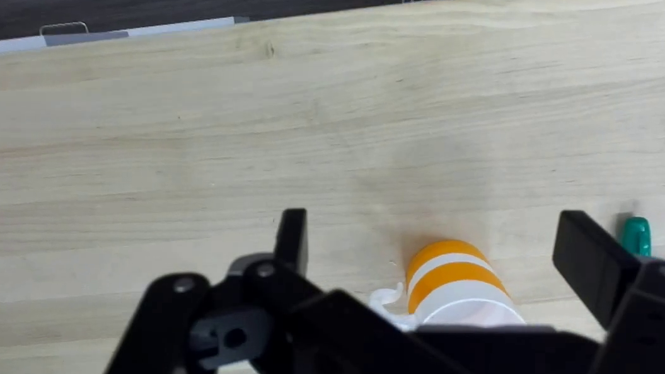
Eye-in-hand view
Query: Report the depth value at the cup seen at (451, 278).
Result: 11.7 in.
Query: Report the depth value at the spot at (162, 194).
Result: 13.8 in.
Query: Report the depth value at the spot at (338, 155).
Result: 13.1 in.
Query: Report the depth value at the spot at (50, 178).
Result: 13.8 in.
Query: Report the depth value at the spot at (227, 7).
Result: 43.8 in.
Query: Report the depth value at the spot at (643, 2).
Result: 11.2 in.
